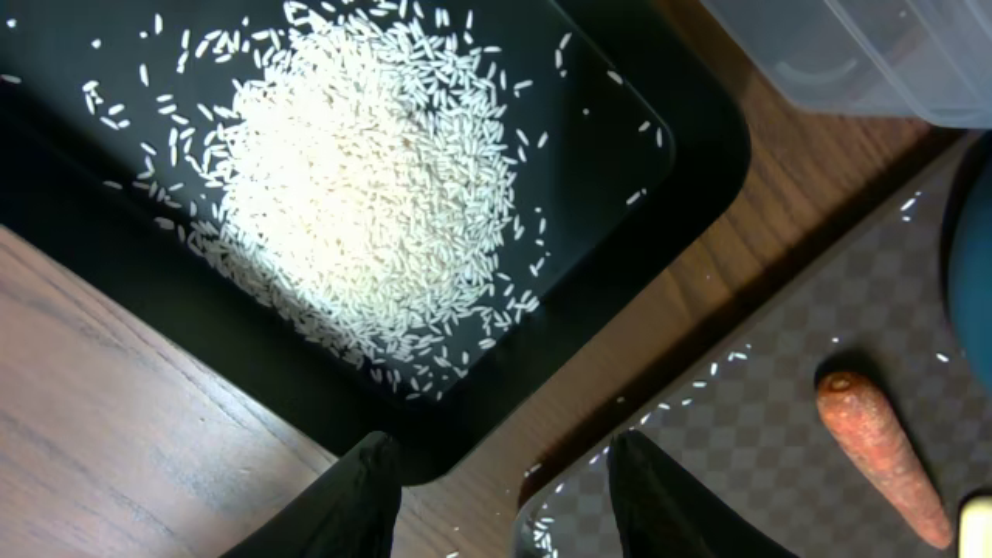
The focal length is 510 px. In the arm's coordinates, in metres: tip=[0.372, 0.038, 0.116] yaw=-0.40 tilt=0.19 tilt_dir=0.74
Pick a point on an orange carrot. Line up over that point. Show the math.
Orange carrot: at (859, 419)
Going straight down, the gripper lands at: (474, 276)
Gap right in the picture: about 0.164 m
Gap up in the picture: about -0.058 m
Picture right, in the arm's axes = (cos(yaw), sin(yaw)) = (cos(-0.40), sin(-0.40)) = (0.921, -0.389)
Picture up, in the arm's axes = (-sin(yaw), cos(yaw)) = (0.389, 0.921)
Move = gap right * picture right + gap up * picture up = 0.164 * (0.921, -0.389) + (-0.058) * (0.389, 0.921) = (0.128, -0.117) m
Goal = tip + move = (0.372, 0.038) + (0.128, -0.117) = (0.500, -0.079) m
Length of the move = sqrt(0.128^2 + (-0.117)^2) = 0.173 m
Lined up to begin with (within 0.02 m)? 0.173 >= 0.02, so no
